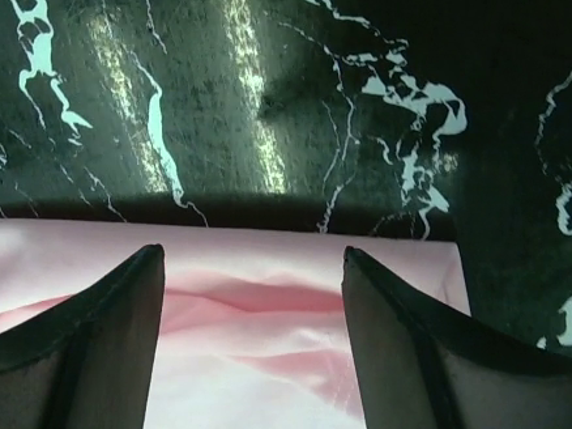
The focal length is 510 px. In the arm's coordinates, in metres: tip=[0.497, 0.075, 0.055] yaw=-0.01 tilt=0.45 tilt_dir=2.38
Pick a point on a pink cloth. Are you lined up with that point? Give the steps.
Pink cloth: pixel (255, 417)
Spot straight below the gripper: (289, 187)
Offset right in the picture ~ -0.017 m
Offset up in the picture ~ -0.154 m
Picture right, in the arm's axes = (cos(yaw), sin(yaw)) = (cos(-0.01), sin(-0.01)) = (1.000, -0.010)
Picture up, in the arm's axes = (-sin(yaw), cos(yaw)) = (0.010, 1.000)
Move = offset right * picture right + offset up * picture up = -0.017 * (1.000, -0.010) + (-0.154) * (0.010, 1.000) = (-0.019, -0.154) m
Target = tip + move = (0.497, 0.075) + (-0.019, -0.154) = (0.478, -0.079) m
Distance to move = sqrt((-0.019)**2 + (-0.154)**2) = 0.155 m
Lined up (within 0.02 m)? 0.155 >= 0.02, so no
